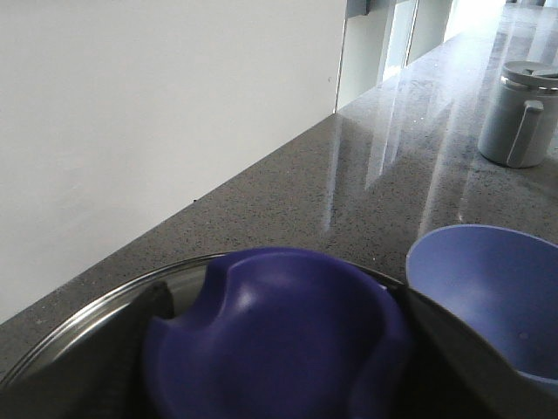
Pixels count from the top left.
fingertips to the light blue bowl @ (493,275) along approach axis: 22cm
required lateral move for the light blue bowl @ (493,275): Right
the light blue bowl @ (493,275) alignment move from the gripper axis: Right by 19cm and down by 12cm
